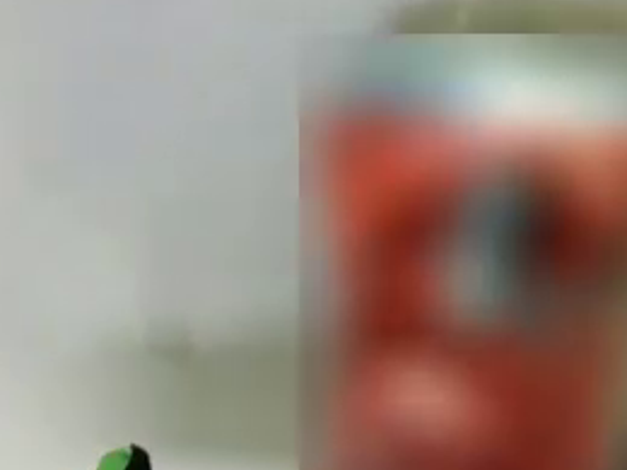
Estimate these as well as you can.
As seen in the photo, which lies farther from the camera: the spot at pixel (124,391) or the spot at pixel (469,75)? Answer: the spot at pixel (124,391)
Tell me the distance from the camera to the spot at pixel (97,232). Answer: roughly 16.4cm
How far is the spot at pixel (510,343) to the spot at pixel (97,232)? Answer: roughly 8.7cm
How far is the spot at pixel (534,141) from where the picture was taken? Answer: roughly 9.9cm
